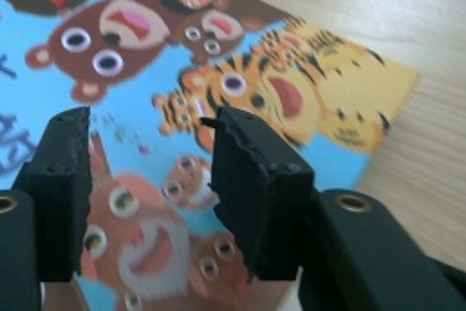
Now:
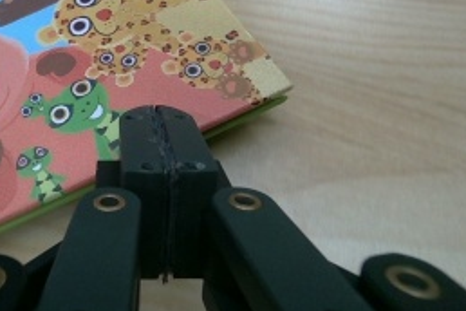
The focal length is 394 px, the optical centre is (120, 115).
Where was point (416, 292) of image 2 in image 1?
on the gripper
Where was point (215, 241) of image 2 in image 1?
on the gripper
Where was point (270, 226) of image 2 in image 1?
on the gripper
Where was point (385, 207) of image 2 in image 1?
out of view
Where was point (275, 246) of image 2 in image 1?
on the gripper
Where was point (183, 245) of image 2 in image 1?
on the gripper
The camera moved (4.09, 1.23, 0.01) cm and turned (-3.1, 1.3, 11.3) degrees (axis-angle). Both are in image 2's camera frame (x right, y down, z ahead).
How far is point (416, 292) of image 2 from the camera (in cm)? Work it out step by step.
Same point in image 1: it moves with the camera, so can't triangulate
Depth ≈ 5.2 cm
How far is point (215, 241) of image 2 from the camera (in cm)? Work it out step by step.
Same point in image 1: it moves with the camera, so can't triangulate
Depth ≈ 6.8 cm
